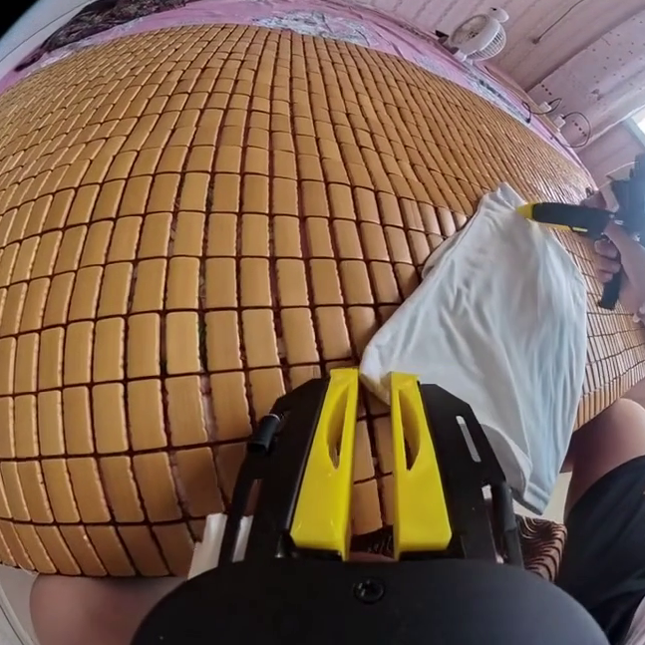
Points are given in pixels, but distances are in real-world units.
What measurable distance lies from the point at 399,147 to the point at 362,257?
0.21 metres

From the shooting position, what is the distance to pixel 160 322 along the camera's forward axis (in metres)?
0.17

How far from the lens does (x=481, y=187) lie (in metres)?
0.36

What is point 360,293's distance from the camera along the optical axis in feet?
0.72

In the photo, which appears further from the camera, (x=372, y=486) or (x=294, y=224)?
(x=294, y=224)

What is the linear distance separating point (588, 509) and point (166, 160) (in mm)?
640

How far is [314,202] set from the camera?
24.2 cm

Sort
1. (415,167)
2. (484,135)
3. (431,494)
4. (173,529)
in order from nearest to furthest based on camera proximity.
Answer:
(431,494)
(173,529)
(415,167)
(484,135)

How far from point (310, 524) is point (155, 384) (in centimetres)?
13.9

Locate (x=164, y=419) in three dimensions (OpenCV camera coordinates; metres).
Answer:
(-0.095, 0.052, 0.149)

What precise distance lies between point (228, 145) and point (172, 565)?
0.34 meters

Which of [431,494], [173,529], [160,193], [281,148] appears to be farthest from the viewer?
[281,148]

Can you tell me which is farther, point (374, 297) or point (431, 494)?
point (374, 297)

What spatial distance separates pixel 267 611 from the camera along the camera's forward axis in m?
0.04

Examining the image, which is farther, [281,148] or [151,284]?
[281,148]

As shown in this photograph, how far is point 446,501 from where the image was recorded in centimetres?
5.7

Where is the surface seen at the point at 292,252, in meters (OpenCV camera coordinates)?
(-0.024, -0.054, 0.217)

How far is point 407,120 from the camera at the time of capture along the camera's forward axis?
37.2cm

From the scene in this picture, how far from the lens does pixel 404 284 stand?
235mm

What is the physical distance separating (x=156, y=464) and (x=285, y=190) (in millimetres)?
226

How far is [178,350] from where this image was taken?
6.56 inches

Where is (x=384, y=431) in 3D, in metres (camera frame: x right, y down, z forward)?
(0.042, 0.075, 0.183)

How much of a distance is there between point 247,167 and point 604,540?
575mm
